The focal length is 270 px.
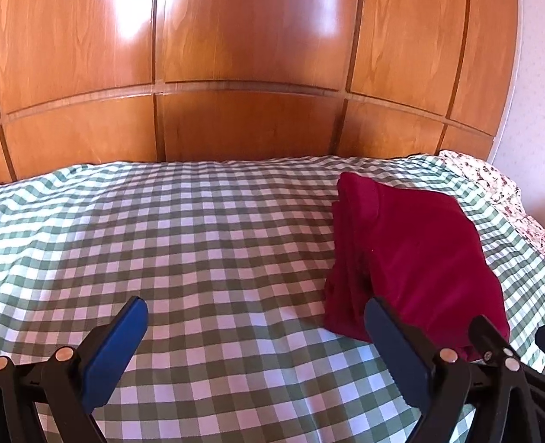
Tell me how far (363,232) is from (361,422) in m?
0.170

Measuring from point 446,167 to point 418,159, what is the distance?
8.5 cm

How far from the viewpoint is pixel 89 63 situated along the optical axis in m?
0.337

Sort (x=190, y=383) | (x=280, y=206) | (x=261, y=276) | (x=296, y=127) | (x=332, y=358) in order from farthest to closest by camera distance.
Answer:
(x=296, y=127) > (x=280, y=206) > (x=261, y=276) > (x=332, y=358) > (x=190, y=383)

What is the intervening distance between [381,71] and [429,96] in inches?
7.42

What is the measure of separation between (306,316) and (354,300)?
0.154 ft

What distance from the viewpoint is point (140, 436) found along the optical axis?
12.2cm

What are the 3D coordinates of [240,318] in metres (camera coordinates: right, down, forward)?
(-0.027, 0.085, 0.219)

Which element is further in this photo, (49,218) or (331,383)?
(49,218)

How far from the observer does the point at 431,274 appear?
0.681 feet

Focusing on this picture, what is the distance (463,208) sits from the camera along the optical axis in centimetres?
47.5

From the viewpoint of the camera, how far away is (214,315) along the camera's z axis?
216mm

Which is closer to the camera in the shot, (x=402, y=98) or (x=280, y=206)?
(x=280, y=206)

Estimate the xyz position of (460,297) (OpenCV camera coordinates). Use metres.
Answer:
(0.173, 0.067, 0.190)

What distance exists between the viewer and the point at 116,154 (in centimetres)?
46.5

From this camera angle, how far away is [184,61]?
1.317 ft

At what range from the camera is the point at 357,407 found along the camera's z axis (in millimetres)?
161

